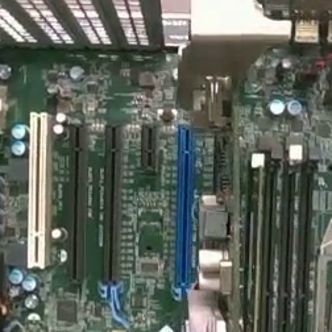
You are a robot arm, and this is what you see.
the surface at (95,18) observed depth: 9.6 inches
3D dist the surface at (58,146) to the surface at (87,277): 3.0 inches
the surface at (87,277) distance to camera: 11.6 inches
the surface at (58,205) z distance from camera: 11.7 inches
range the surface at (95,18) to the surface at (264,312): 7.1 inches
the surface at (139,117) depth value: 11.7 inches
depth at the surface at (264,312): 11.3 inches
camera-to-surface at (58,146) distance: 11.7 inches
